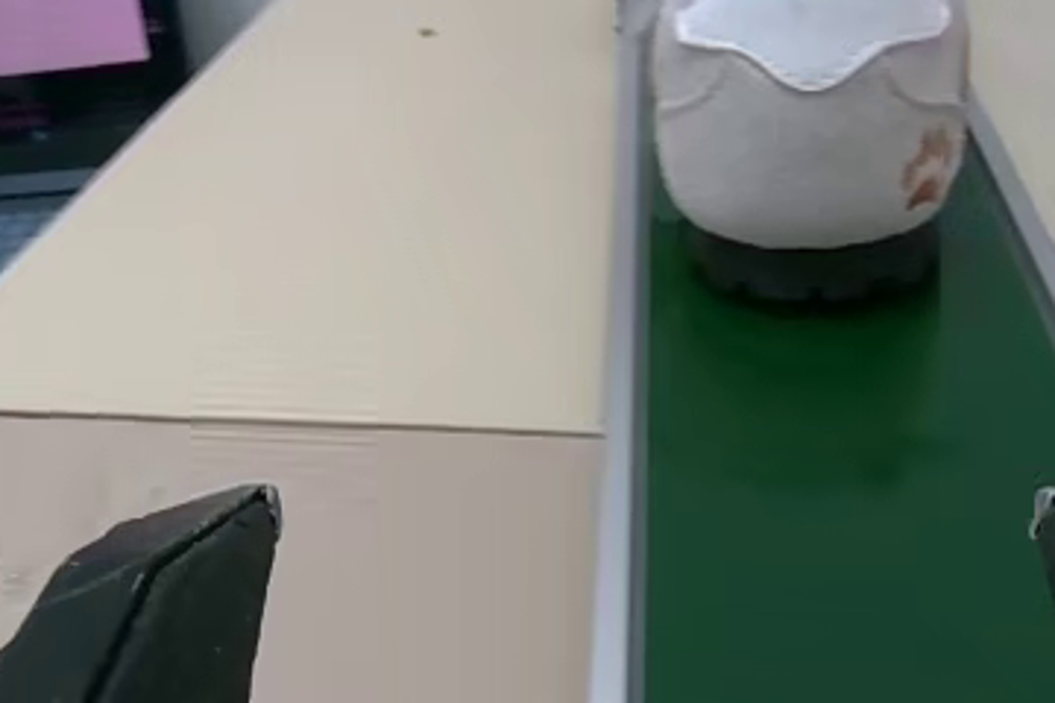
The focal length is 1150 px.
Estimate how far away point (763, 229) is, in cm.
22.5
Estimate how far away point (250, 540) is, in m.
0.095
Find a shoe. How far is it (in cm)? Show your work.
Location: (810, 45)
Edge pixels: (653, 8), (966, 53)
Size in pixels = √((966 - 653)² + (53 - 8)²) = 316 px
Physical size ≈ 6.0 cm
Depth = focal length · physical size / size in pixels = 1150 · 6.0 / 316 = 21.8 cm
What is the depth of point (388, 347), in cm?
34.5
